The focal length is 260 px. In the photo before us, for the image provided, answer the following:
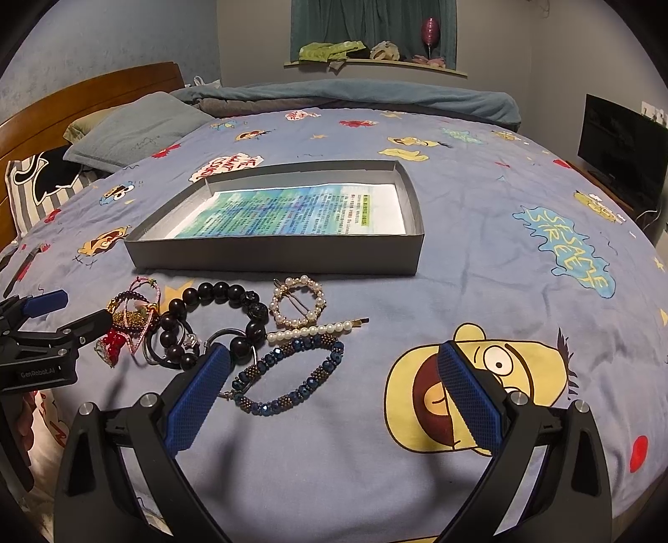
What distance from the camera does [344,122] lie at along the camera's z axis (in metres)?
0.75

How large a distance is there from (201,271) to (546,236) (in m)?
0.39

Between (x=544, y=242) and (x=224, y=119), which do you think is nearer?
(x=544, y=242)

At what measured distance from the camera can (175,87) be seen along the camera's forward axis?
1.20 meters

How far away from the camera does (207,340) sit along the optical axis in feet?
0.56

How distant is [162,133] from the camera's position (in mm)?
753

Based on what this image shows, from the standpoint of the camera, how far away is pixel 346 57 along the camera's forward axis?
1.63 m

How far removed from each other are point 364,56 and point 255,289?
2.46 meters

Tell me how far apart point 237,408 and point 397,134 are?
0.69m

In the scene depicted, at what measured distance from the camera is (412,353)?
0.486ft

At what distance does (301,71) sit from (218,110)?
1247 millimetres

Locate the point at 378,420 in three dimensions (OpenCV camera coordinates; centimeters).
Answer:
(2.5, 8.3, 12.5)

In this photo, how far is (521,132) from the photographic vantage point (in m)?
1.73

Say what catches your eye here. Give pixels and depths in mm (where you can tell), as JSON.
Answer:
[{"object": "pearl bar pin", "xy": [309, 331], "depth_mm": 163}, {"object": "dark screen", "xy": [623, 142]}, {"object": "dark blue bead bracelet", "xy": [292, 377]}, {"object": "pearl ring clip", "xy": [297, 306]}, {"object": "black bead bracelet", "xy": [217, 293]}, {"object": "grey open box", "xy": [276, 253], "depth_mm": 191}]

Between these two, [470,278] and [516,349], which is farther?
[470,278]

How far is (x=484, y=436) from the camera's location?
0.06 m

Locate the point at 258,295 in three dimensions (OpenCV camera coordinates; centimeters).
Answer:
(-5.6, 1.7, 18.5)

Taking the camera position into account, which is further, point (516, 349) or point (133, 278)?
point (133, 278)
